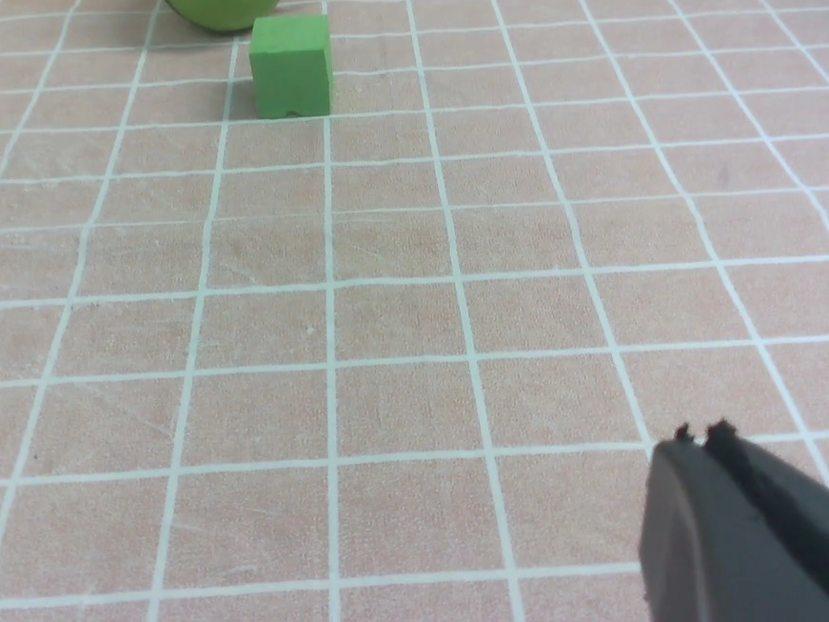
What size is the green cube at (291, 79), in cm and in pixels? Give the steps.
Actual span ≈ 4.4 cm
Opposite edges: (288, 16), (294, 114)
Span in pixels = √((294 - 288)² + (114 - 16)²) = 98 px
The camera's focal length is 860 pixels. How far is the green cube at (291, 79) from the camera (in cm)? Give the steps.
Depth = focal length · actual span / span in pixels = 860 · 4.4 / 98 = 38.6 cm
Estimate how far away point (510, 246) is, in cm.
33.1
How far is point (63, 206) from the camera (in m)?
0.362
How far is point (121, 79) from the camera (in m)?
0.438
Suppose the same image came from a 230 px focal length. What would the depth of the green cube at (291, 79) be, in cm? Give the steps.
Depth = focal length · actual span / span in pixels = 230 · 4.4 / 98 = 10.3 cm
